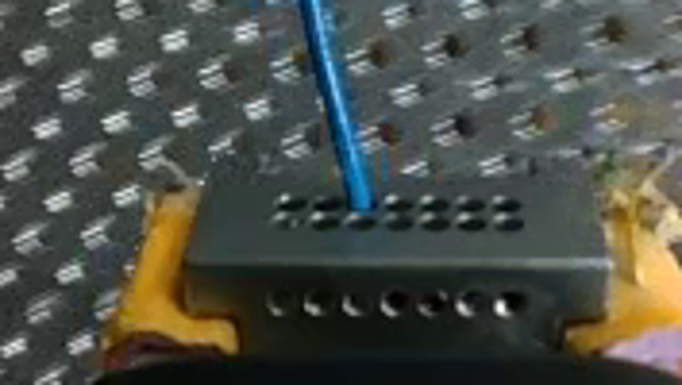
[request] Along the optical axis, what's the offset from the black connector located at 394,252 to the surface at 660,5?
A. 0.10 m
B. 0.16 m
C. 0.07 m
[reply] B
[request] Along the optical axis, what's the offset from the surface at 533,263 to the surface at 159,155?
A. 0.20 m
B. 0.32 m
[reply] A
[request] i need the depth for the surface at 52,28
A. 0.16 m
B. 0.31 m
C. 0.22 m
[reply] B
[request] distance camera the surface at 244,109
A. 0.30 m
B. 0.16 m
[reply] A
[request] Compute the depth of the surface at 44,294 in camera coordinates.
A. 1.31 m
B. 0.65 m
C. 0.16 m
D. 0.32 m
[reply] D
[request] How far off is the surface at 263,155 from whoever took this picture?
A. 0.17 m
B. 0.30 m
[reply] B
